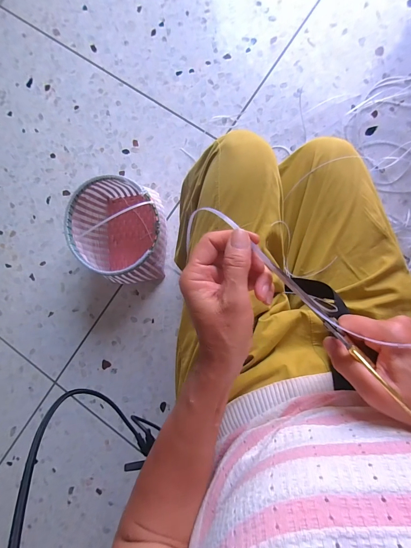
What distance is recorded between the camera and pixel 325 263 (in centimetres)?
37.6

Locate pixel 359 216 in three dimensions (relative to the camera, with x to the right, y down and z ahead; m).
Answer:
(0.210, -0.078, 0.366)

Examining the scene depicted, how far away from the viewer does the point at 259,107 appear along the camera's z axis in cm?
79.7

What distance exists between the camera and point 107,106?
2.789 feet

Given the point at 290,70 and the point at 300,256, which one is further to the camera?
the point at 290,70

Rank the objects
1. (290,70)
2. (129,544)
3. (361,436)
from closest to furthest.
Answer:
(361,436)
(129,544)
(290,70)

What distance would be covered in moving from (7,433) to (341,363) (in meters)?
1.08

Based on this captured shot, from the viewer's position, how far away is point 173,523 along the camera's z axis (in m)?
0.25

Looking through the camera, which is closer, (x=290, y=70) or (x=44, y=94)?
(x=290, y=70)

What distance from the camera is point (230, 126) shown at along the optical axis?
0.80 m

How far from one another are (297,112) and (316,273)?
621 mm

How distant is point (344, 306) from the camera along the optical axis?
1.113 ft

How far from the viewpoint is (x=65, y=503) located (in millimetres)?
843

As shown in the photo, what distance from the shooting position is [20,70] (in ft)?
2.93

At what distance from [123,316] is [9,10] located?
1103mm

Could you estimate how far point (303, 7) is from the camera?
79.8cm

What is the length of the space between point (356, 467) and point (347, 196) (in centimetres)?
32.1

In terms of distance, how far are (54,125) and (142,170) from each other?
0.33m

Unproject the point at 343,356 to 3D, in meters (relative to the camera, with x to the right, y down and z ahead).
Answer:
(0.120, 0.071, 0.232)

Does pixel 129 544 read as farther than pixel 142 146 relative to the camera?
No

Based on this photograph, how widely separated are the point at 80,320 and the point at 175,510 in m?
0.69

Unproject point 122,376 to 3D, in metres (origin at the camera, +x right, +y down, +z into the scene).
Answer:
(-0.250, 0.309, 0.813)

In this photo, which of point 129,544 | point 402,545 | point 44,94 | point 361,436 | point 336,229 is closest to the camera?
point 402,545
